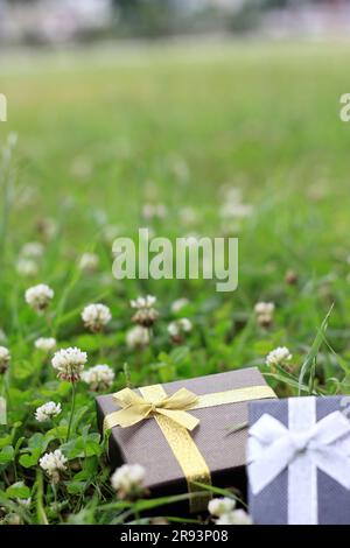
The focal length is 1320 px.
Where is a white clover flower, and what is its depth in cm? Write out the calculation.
Location: (69, 364)
Edge pixels: (62, 379), (76, 348)
Apparent size = sqrt((76 - 62)**2 + (379 - 348)**2) = 34 px
Actual size ~ 1.9 cm
Distance = focal length * actual size / apparent size = 1320 * 1.9 / 34 = 73.8 cm
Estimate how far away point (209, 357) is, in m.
0.88
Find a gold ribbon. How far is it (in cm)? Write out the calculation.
Location: (180, 423)
Edge pixels: (113, 398), (274, 397)
Apparent size = sqrt((274 - 113)**2 + (398 - 397)**2) = 161 px
Actual size ~ 8.4 cm
Distance = focal length * actual size / apparent size = 1320 * 8.4 / 161 = 68.9 cm
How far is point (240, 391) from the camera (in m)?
0.71
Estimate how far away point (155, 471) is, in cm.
64.9
